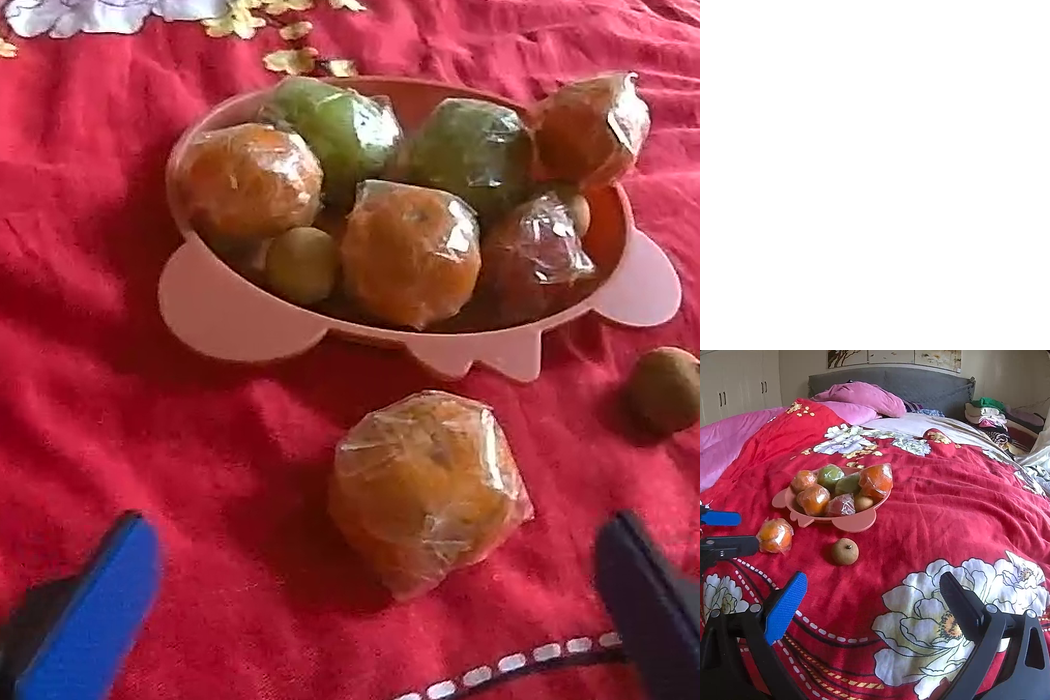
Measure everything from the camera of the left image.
how wide is the wrapped orange @ <425, 490>, more than 2.4 inches?
[A] Yes
[B] No

B

closest to cam between the small brown fruit @ <672, 391> and the wrapped orange @ <425, 490>?
[A] the wrapped orange
[B] the small brown fruit

A

I want to know how far the pink bowl @ <228, 308> is from the camera.
[A] 6.3 inches
[B] 10.7 inches

A

